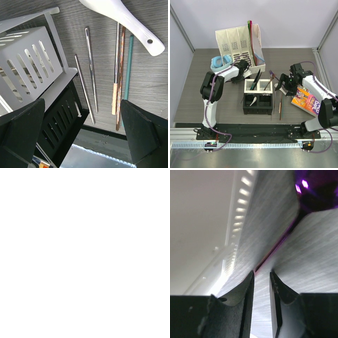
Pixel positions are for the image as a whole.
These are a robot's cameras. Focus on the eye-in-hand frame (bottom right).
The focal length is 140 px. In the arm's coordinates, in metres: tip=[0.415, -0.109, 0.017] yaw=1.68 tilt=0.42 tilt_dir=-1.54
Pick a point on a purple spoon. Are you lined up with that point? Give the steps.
Purple spoon: pixel (328, 187)
Going straight down, the gripper lands at: (263, 270)
Error right in the image ≈ 0.037 m
Error up in the image ≈ 0.096 m
Image right, in the arm's axes = (cos(yaw), sin(yaw)) = (cos(1.68), sin(1.68)) = (-0.109, 0.994)
Image up, in the arm's axes = (-sin(yaw), cos(yaw)) = (-0.994, -0.109)
Move = error right × image right + error up × image up = 0.037 × (-0.109, 0.994) + 0.096 × (-0.994, -0.109) = (-0.099, 0.026) m
New position = tip + move = (0.415, -0.109) + (-0.099, 0.026) = (0.316, -0.083) m
Length of the move = √((-0.099)² + 0.026²) = 0.102 m
Lined up (within 0.02 m)? 0.102 ≥ 0.02, so no
